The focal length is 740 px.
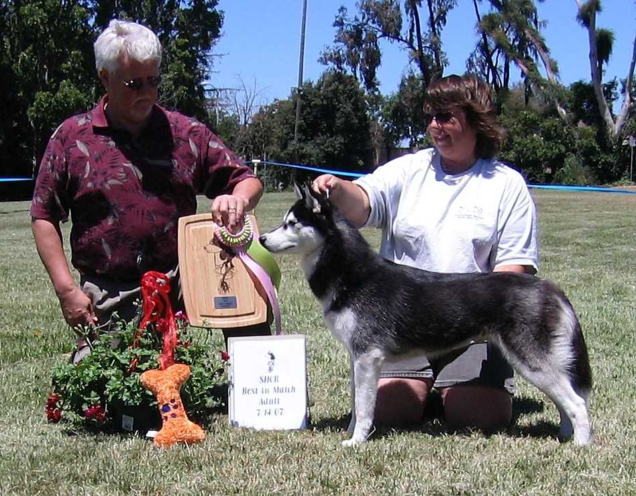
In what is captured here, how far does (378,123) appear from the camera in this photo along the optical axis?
1940 inches

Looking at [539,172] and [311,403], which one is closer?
[311,403]

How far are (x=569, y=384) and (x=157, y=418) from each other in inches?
83.1

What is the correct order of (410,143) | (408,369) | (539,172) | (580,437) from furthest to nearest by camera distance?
1. (410,143)
2. (539,172)
3. (408,369)
4. (580,437)

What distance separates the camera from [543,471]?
11.0 feet

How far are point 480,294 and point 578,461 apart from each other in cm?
89

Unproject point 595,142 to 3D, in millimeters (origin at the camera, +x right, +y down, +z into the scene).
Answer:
(13653, -5184, 36406)

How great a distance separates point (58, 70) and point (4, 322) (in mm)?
29448

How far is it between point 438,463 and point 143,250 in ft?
6.23

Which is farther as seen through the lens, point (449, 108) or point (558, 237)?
point (558, 237)

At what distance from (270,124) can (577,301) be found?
3549 cm

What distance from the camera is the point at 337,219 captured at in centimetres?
377

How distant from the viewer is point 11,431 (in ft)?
13.2

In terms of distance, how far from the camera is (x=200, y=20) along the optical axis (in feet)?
120

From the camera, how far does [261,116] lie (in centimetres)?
4266

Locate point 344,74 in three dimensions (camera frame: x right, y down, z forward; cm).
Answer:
(153, -1001, 4278)

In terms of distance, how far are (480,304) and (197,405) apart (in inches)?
62.5

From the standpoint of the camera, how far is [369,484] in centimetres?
322

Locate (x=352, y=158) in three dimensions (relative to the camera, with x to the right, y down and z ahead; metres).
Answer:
(1.96, -5.05, 41.91)

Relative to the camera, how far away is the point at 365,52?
4403 centimetres

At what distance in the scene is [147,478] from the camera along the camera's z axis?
3248 millimetres

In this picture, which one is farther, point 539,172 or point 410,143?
point 410,143

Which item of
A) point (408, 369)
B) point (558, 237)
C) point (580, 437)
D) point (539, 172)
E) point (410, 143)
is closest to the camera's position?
point (580, 437)
